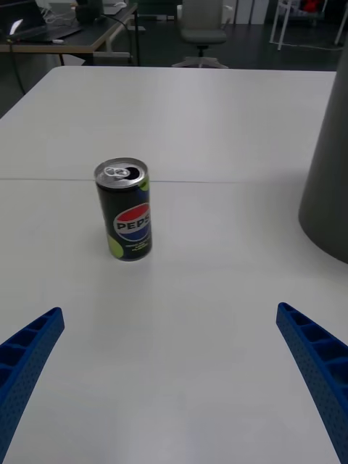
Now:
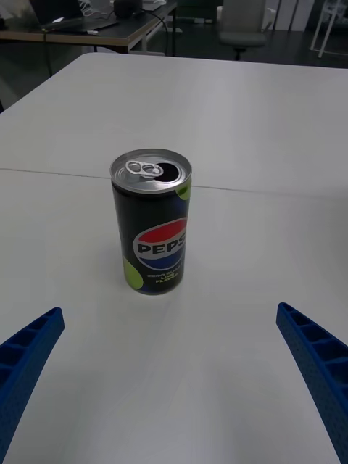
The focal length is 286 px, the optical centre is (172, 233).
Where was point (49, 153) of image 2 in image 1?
[38, 163]
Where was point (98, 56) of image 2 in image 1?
[69, 71]
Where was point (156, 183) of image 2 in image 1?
[126, 181]
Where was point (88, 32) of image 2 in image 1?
[53, 41]
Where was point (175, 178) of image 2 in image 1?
[137, 177]
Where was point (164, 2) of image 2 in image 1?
[124, 5]
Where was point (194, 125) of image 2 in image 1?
[157, 130]
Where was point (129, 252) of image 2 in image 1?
[111, 229]
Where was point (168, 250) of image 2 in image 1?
[138, 226]
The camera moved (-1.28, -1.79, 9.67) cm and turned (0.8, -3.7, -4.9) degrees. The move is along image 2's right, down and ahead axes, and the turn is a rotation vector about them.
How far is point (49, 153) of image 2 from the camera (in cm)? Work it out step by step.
In image 1: (38, 163)
Lens distortion: small
Without the rotation = (38, 163) rotated by (-0.8, 3.7, 4.9) degrees = (66, 159)
Parallax in x = 66 - 49 = 17 px
Pixels from centre = 66 - 172 = -106 px
Depth = (focal length * move right - pixels from centre * move ahead) / parallax = (286 * (-1.28) - (-106) * 9.67) / 17 = (-366.08 - (-1025.02)) / 17 = 658.94 / 17 = 38.8 cm
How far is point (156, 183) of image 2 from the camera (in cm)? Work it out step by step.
In image 1: (126, 181)
Lens distortion: small
Without the rotation = (126, 181) rotated by (-0.8, 3.7, 4.9) degrees = (149, 183)
Parallax in x = 149 - 156 = -7 px, too small to triangulate
Depth by eye ~ 17.2 cm
